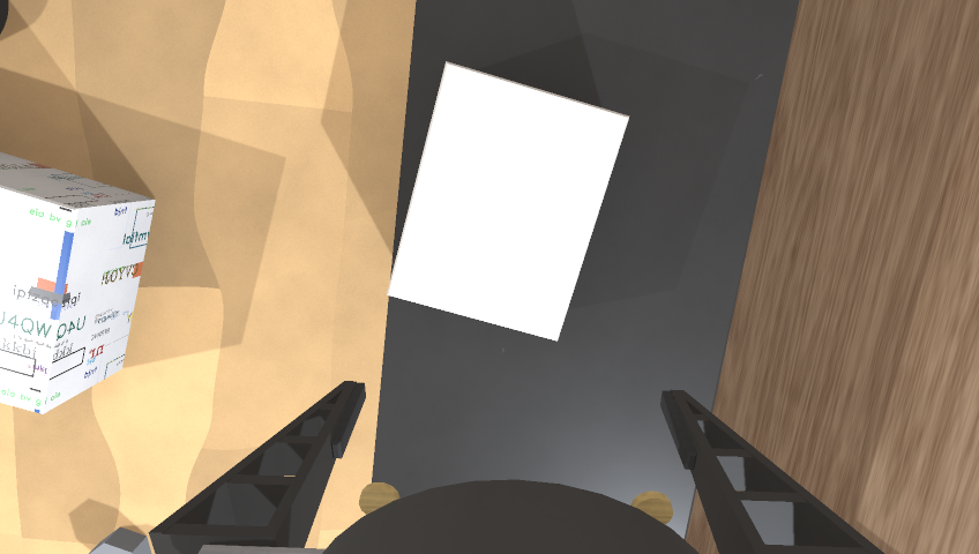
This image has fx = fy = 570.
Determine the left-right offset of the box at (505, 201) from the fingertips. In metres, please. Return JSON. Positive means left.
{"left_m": 0.003}
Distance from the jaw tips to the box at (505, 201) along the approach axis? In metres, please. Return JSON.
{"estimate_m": 0.117}
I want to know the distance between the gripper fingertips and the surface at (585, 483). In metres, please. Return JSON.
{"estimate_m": 0.203}
